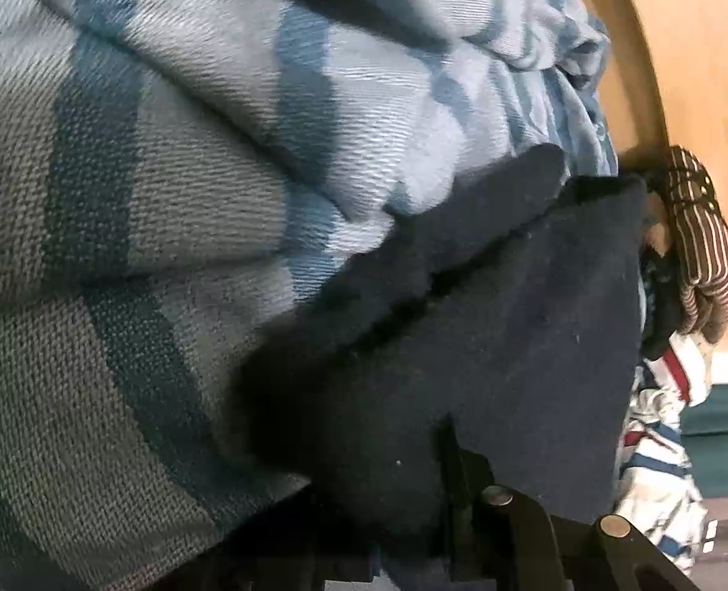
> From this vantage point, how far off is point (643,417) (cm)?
64.2cm
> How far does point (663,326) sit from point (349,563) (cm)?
53.8cm
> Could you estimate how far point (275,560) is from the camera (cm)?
6.0cm
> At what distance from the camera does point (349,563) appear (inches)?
2.5in
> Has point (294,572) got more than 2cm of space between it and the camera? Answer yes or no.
Yes
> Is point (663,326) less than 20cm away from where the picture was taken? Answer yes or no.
No
